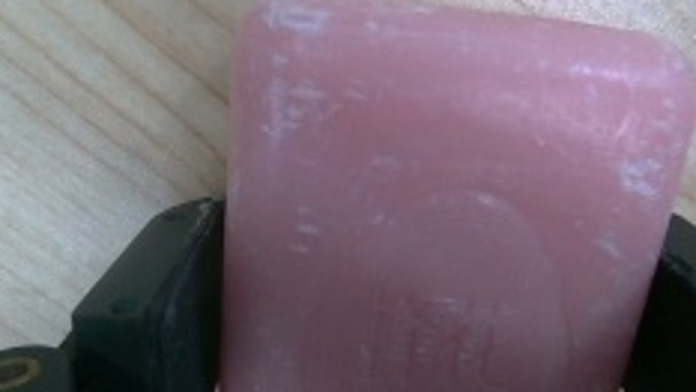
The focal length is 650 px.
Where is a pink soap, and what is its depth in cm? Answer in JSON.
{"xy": [461, 142], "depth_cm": 6.6}
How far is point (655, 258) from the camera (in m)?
0.07
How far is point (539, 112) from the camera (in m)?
0.07
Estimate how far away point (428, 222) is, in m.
0.07
